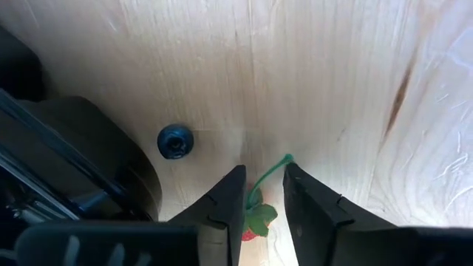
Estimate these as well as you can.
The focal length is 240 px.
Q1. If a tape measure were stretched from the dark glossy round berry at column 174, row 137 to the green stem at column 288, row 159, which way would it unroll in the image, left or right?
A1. right

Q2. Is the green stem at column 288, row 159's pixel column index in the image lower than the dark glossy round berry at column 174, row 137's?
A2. no

